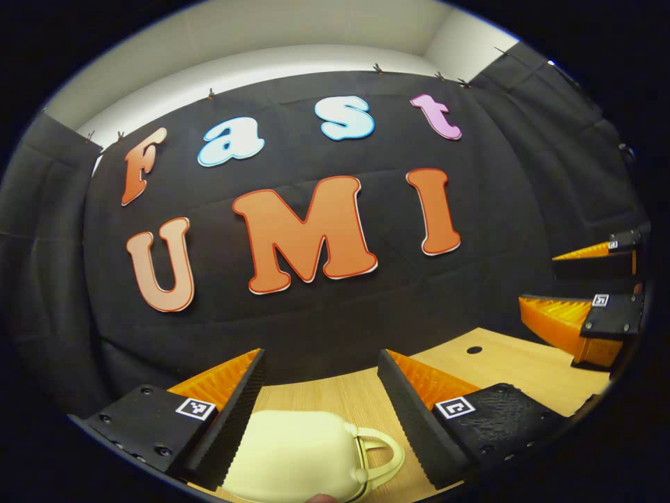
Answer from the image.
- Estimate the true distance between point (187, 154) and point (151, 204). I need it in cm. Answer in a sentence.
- The 3D distance between point (187, 154) and point (151, 204) comes to 23.9 centimetres.
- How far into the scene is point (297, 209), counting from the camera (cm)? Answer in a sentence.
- Looking through the camera, point (297, 209) is about 63.6 centimetres away.
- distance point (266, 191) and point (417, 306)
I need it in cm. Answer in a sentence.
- The distance of point (266, 191) from point (417, 306) is about 63.1 centimetres.
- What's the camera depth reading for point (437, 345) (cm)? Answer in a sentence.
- From where the picture was taken, point (437, 345) is about 69.9 centimetres away.
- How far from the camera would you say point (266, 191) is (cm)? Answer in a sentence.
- Measured from the camera, point (266, 191) is 62.4 centimetres away.
